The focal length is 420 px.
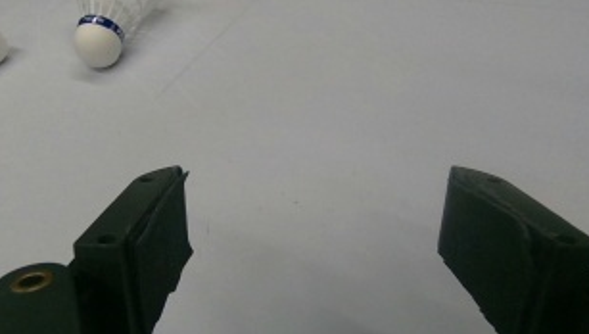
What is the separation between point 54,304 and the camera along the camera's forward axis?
0.194ft

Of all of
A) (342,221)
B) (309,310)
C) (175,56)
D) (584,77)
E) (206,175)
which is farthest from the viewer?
(175,56)

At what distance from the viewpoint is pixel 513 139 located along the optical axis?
174 mm

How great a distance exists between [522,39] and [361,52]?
83 millimetres

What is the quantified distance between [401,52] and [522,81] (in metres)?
0.060

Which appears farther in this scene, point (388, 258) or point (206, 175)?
point (206, 175)

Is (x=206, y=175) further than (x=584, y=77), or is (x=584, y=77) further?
(x=584, y=77)

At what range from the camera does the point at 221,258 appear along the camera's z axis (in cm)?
14.7

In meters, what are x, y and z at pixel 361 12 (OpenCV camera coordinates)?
(0.040, -0.093, 0.257)

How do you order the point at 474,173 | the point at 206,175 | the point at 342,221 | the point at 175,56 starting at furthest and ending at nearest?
the point at 175,56 > the point at 206,175 > the point at 342,221 > the point at 474,173

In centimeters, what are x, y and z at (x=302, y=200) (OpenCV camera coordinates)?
(0.3, 1.3, 16.2)

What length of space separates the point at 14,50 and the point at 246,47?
0.160 m

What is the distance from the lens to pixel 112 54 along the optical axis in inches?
9.28

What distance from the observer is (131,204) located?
79 millimetres

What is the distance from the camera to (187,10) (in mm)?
284

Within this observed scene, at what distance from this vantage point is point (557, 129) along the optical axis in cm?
17.6

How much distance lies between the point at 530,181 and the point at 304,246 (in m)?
0.089

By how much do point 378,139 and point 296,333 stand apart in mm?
91

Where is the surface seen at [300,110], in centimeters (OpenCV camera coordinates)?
(0.3, -2.7, 20.0)

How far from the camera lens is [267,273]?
0.141 m

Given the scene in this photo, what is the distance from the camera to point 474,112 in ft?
0.615

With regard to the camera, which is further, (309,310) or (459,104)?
(459,104)

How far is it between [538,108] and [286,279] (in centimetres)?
13.4
